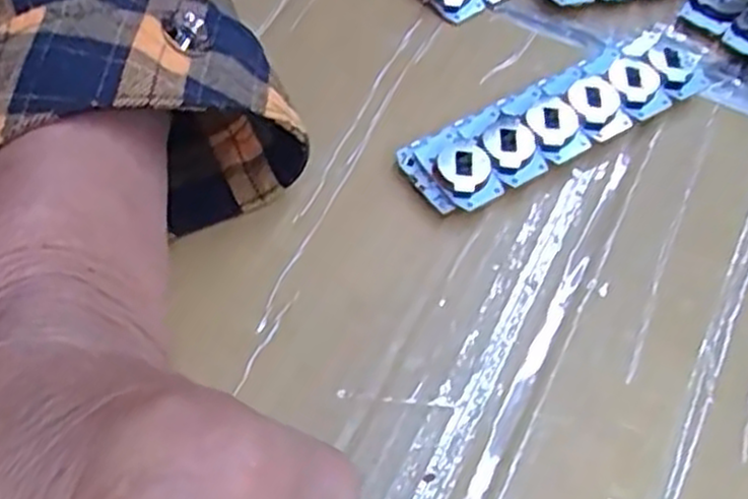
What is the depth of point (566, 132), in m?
0.264
